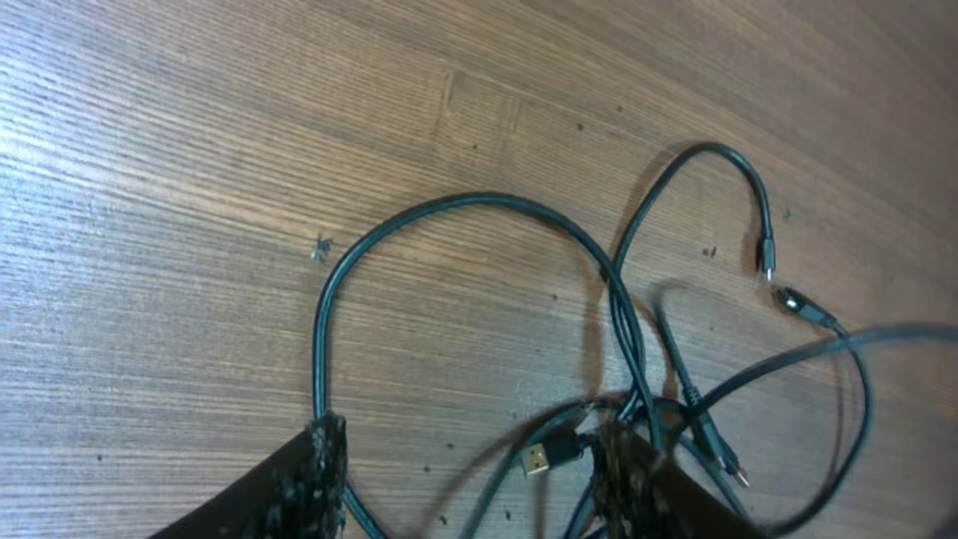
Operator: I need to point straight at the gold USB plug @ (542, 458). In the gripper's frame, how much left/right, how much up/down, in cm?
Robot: Right 3.2 centimetres; down 11.9 centimetres.
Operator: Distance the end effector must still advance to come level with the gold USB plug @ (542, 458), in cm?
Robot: ~10.5 centimetres.
